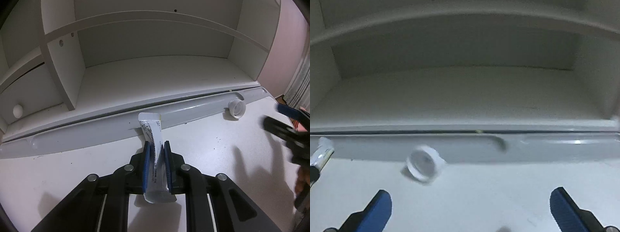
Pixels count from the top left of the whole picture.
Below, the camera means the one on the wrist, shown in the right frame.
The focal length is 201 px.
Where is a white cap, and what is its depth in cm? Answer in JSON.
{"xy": [423, 165], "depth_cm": 19.5}
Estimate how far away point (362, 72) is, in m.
0.342
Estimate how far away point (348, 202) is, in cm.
16.7
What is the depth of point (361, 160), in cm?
20.4
